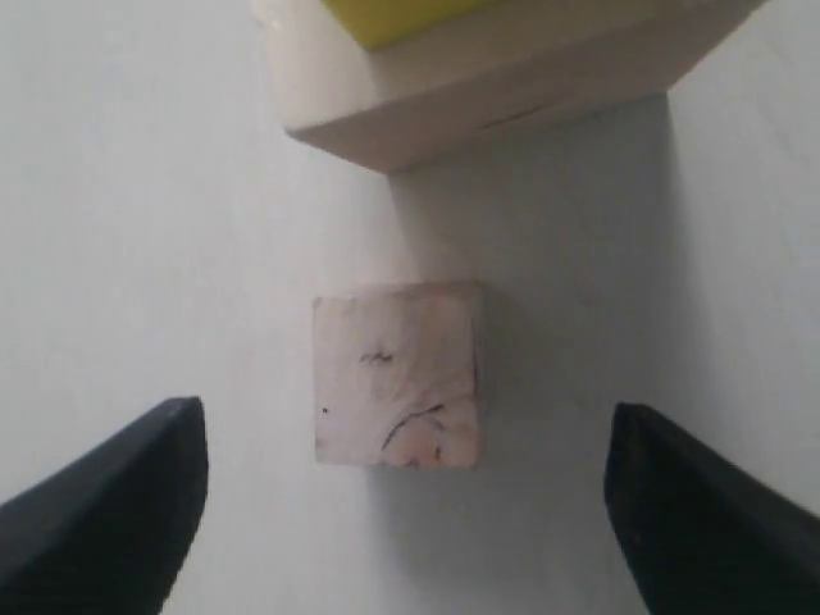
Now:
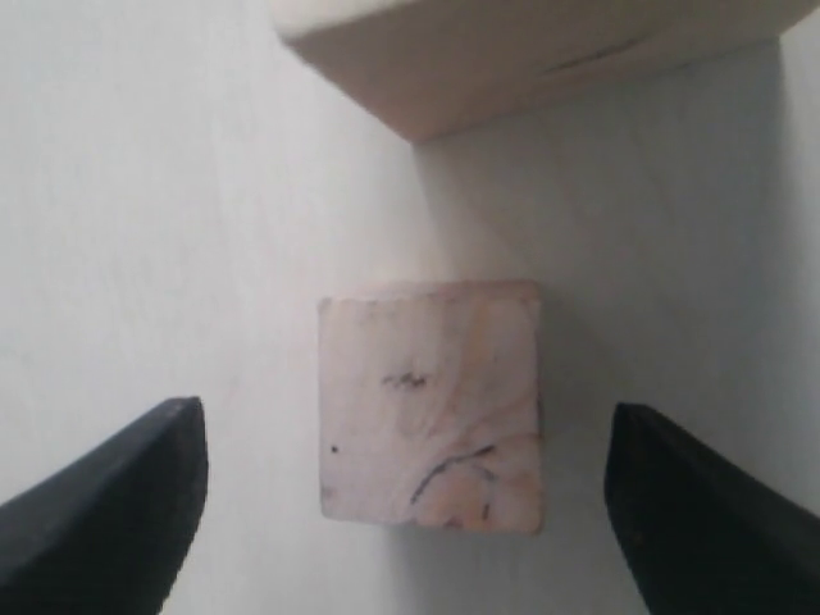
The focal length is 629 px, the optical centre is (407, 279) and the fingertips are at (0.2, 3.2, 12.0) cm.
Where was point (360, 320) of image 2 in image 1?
[344, 313]
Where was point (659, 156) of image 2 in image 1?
[575, 184]
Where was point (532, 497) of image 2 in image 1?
[471, 441]
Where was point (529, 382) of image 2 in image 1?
[468, 356]
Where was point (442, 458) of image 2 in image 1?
[405, 414]
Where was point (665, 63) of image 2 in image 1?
[577, 114]
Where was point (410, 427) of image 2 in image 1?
[381, 392]
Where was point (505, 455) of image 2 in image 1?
[451, 411]
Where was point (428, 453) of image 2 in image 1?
[394, 411]
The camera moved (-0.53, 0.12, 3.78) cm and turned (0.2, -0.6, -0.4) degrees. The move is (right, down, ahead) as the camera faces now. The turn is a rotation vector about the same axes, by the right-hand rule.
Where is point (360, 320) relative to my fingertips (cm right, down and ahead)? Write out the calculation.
In image 1: (344, 313)
Lens distortion: small
Without the rotation = (344, 313) rotated by (-0.2, 0.6, 0.4) degrees = (350, 315)
Parallax in x = 350 - 360 = -10 px
Pixels from centre = 350 - 407 = -57 px
Depth = (focal length * move right - pixels from centre * move ahead) / parallax = (629 * (-0.53) - (-57) * 3.78) / (-10) = (-333.37 - (-215.46)) / (-10) = -117.91 / (-10) = 11.8 cm
Right of the camera = (x - centre x) * depth / focal length = (360 - 407) * 11.8 / 629 = -0.9 cm
Down from the camera = (y - centre y) * depth / focal length = (320 - 279) * 11.8 / 629 = 0.8 cm
Offset = (right, down, depth) - fingertips = (-0.9, 0.8, 11.8) - (0.2, 3.2, 12.0) = (-1.1, -2.4, -0.2) cm
Would the fingertips close on that exact spot? no
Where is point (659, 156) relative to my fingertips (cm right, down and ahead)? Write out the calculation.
In image 1: (575, 184)
Lens distortion: small
Without the rotation = (575, 184) rotated by (-0.2, 0.6, 0.4) degrees = (583, 187)
Parallax in x = 583 - 659 = -76 px
Pixels from centre = 583 - 407 = 176 px
Depth = (focal length * move right - pixels from centre * move ahead) / parallax = (629 * (-0.53) - 176 * 3.78) / (-76) = (-333.37 - 665.28) / (-76) = -998.65 / (-76) = 13.1 cm
Right of the camera = (x - centre x) * depth / focal length = (659 - 407) * 13.1 / 629 = 5.2 cm
Down from the camera = (y - centre y) * depth / focal length = (156 - 279) * 13.1 / 629 = -2.6 cm
Offset = (right, down, depth) - fingertips = (5.2, -2.6, 13.1) - (0.2, 3.2, 12.0) = (5.0, -5.8, 1.1) cm
Would the fingertips close on that exact spot? no
